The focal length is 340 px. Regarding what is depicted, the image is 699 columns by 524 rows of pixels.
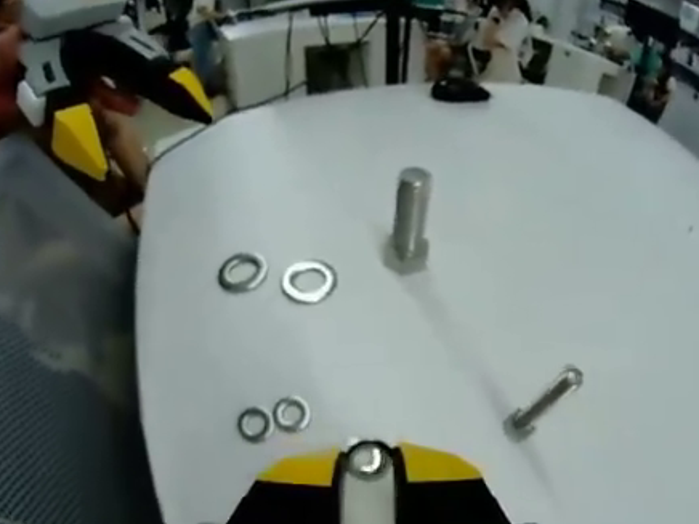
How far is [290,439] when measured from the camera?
0.487ft

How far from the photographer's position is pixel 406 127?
40.0cm

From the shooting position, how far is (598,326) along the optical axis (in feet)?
0.607

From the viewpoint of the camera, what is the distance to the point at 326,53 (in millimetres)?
2215

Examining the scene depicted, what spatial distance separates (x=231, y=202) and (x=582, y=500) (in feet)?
1.113

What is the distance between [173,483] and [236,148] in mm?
354

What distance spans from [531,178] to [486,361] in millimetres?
233

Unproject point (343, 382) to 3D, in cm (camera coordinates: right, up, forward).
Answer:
(-0.3, -6.3, 17.1)

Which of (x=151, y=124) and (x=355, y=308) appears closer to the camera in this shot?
(x=355, y=308)

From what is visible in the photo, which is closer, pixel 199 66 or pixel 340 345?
pixel 340 345

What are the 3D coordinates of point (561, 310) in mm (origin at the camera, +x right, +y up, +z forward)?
(143, -29, 197)

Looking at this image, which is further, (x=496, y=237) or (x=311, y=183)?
(x=311, y=183)

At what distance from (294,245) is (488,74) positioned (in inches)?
84.53

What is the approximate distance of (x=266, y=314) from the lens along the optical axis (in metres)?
0.204

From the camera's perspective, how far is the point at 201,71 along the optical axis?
10.570ft

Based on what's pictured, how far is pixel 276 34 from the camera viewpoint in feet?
5.746

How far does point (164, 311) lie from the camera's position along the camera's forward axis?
0.685ft

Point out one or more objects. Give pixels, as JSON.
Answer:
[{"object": "mesh chair", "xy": [8, 388]}]
